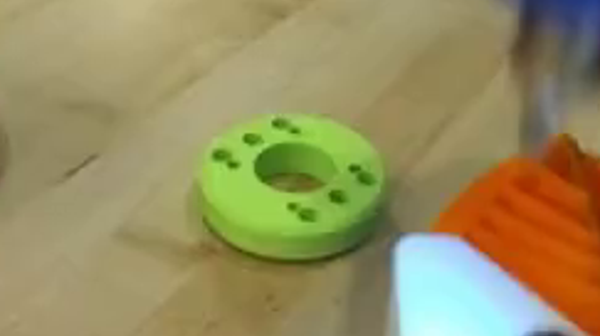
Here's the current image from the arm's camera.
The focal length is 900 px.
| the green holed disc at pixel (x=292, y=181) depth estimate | 43.8 cm |
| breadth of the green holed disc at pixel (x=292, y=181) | 8.4 cm |
